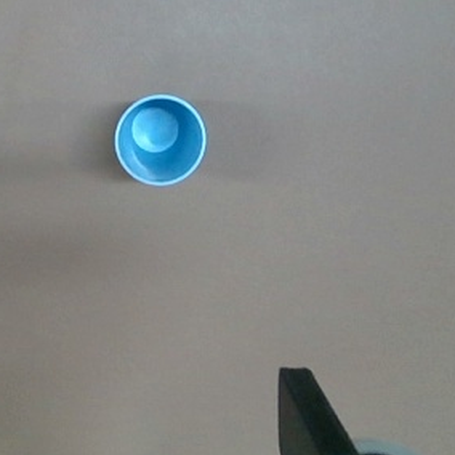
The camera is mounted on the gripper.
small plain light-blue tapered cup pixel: [162, 140]
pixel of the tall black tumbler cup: Tall black tumbler cup not visible.
